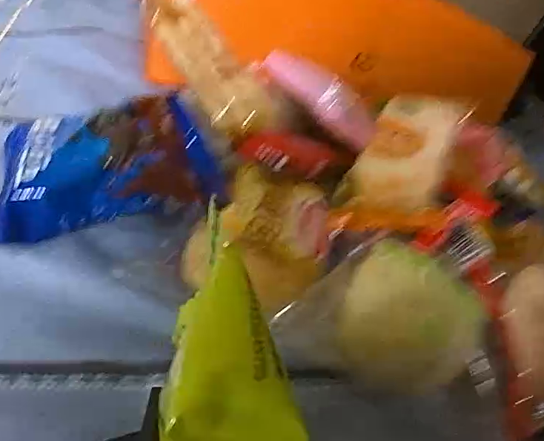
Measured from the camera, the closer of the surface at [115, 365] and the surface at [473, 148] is the surface at [115, 365].
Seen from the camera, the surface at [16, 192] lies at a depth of 16.4 centimeters.
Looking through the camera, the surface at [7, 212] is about 16.3 centimeters away.
